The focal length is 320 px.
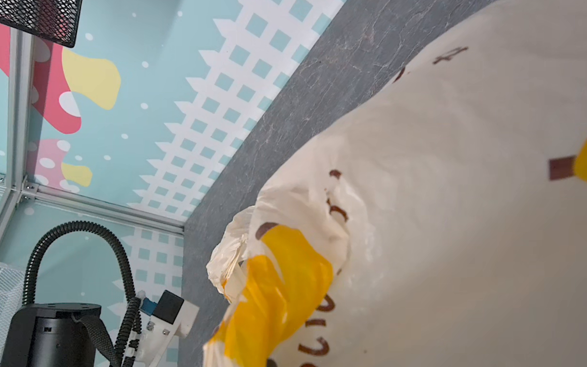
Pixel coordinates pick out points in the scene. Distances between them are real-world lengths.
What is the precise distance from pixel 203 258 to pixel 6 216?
450 millimetres

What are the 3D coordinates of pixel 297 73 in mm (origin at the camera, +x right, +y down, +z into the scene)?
(3, -180, 587)

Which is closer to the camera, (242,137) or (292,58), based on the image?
(292,58)

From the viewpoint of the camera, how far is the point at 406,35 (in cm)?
40.1

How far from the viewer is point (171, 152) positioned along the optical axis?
739 millimetres

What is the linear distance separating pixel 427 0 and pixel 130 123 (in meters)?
0.572

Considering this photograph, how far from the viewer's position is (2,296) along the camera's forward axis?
1.764 ft

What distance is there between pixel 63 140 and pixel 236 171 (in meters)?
0.389

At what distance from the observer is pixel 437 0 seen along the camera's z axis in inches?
14.87

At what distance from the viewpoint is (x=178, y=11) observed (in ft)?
1.729

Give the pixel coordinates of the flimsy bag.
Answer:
(505,273)

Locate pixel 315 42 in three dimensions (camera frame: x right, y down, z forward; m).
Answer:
(0.033, -0.220, 0.562)

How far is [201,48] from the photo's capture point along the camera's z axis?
0.577 metres

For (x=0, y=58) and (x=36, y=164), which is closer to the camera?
(x=0, y=58)

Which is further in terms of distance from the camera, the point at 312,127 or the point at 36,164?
the point at 36,164

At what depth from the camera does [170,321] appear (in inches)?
12.87

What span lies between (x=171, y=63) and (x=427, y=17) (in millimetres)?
429

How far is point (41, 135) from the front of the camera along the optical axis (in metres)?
0.645
